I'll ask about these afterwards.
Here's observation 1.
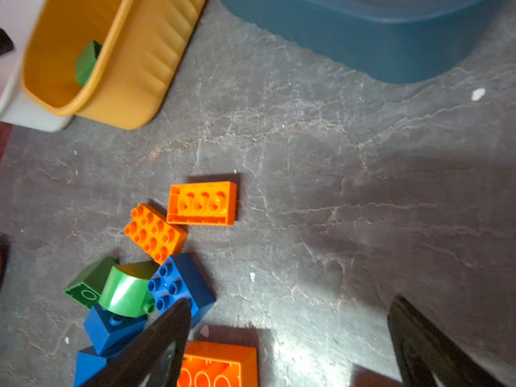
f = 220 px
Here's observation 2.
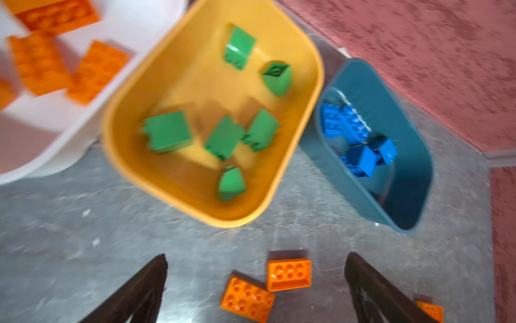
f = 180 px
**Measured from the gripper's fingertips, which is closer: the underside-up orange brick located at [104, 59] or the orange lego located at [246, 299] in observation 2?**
the orange lego

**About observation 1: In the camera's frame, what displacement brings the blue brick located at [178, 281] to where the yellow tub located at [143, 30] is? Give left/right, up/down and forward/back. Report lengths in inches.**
1.6 inches left, 7.6 inches up, 0.8 inches forward

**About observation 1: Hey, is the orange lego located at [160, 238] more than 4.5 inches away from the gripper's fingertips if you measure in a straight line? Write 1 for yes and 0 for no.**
1

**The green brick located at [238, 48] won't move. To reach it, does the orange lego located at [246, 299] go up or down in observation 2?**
up

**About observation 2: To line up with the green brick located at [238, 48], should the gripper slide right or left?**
left

